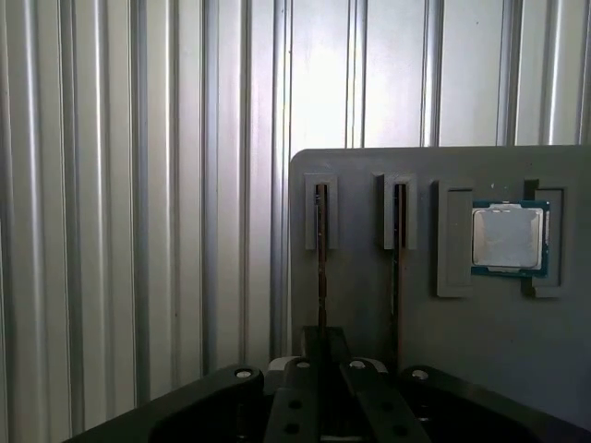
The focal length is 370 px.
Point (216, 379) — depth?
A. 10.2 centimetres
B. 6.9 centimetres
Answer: A
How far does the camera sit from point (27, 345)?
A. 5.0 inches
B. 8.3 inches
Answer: B
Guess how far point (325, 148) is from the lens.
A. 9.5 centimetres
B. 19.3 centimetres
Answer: B
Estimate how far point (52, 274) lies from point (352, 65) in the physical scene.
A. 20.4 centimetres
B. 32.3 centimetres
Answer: A
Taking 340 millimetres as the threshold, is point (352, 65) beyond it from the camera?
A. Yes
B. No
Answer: B
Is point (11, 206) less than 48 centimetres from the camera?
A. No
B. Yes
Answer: B
